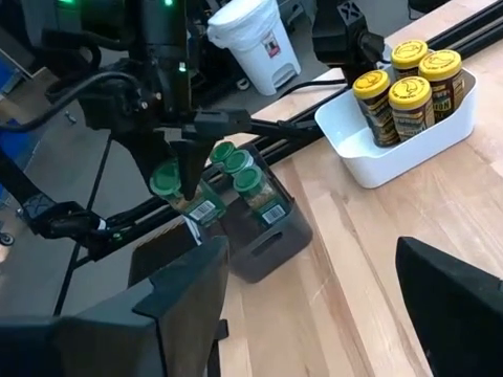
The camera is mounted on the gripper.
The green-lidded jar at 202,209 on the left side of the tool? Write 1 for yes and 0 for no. 1
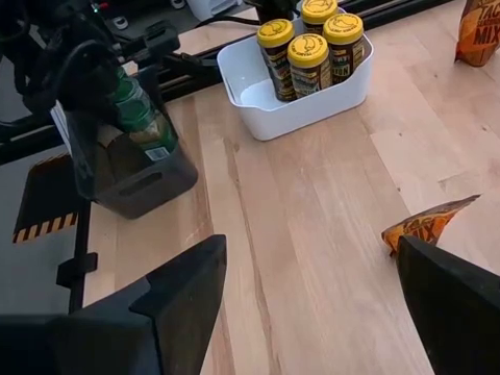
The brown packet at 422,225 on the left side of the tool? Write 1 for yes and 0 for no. 0
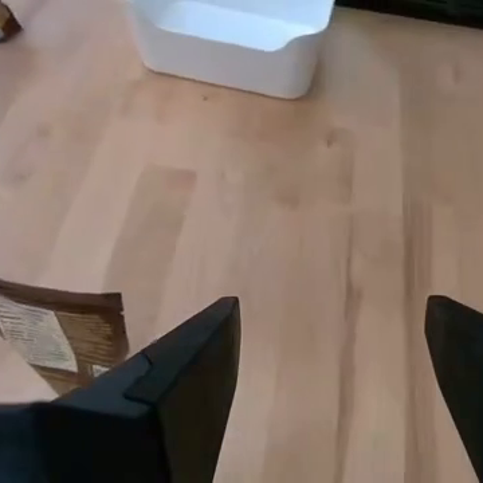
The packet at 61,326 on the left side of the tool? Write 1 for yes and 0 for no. 1
